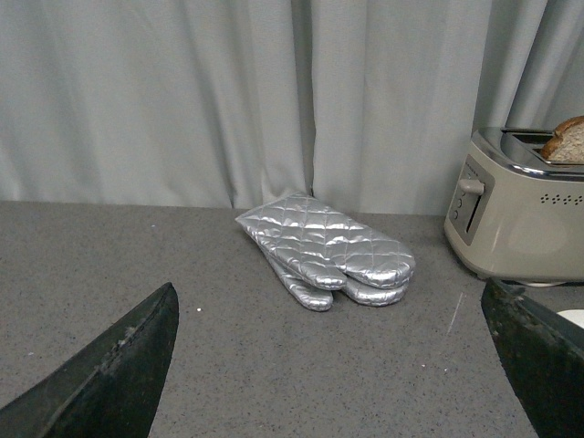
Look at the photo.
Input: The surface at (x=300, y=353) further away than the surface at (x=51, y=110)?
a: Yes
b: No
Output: b: No
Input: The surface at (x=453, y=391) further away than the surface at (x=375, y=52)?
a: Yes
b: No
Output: b: No
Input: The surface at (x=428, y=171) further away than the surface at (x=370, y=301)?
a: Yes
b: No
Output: a: Yes
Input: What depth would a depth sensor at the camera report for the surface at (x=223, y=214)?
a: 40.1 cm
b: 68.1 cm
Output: b: 68.1 cm
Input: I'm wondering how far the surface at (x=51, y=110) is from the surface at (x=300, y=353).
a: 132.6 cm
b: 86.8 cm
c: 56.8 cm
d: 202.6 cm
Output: c: 56.8 cm
